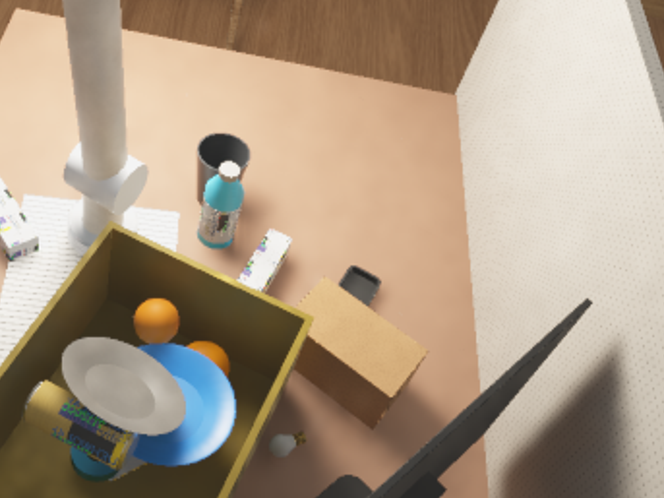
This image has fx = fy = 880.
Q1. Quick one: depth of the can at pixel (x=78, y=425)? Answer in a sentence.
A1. Along the camera's viewing axis, the can at pixel (x=78, y=425) is 3.3 feet out.

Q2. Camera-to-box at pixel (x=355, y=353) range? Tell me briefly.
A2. The depth of the box at pixel (x=355, y=353) is 4.0 feet.

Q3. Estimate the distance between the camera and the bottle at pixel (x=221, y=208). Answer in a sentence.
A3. The distance between the camera and the bottle at pixel (x=221, y=208) comes out to 4.3 feet.

